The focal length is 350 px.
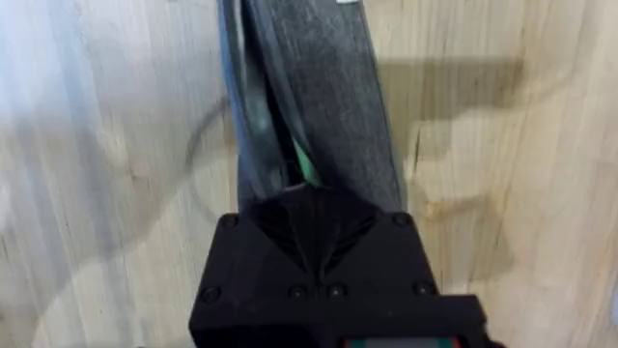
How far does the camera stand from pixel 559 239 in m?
0.255

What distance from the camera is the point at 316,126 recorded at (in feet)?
0.592

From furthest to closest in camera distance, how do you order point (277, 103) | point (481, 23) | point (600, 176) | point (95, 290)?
1. point (95, 290)
2. point (600, 176)
3. point (481, 23)
4. point (277, 103)

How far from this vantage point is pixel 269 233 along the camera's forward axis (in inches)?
5.56

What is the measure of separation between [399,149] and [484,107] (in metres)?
0.061

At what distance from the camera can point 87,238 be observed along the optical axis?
287 mm

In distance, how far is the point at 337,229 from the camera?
141 mm

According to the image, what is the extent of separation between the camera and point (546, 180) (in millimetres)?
243

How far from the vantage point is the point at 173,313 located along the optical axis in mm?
303

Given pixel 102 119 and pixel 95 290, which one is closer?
pixel 102 119

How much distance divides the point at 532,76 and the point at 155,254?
0.994 ft

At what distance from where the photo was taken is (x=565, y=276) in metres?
0.263

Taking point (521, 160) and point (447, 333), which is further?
point (521, 160)

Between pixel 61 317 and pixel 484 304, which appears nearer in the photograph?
pixel 484 304

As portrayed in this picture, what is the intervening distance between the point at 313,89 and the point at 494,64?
0.127 m

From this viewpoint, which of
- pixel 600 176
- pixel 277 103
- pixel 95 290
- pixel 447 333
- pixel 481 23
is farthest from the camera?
pixel 95 290

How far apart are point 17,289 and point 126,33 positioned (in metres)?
0.248

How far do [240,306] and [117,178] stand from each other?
21.2 centimetres

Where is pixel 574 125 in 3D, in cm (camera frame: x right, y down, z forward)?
(17.1, -2.8, 23.1)

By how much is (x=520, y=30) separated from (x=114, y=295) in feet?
1.200

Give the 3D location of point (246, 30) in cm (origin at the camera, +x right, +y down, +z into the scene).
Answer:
(-3.2, -6.6, 17.0)

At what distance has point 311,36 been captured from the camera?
0.573 ft

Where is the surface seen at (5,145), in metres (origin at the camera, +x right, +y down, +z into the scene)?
(-0.235, -0.018, 0.269)
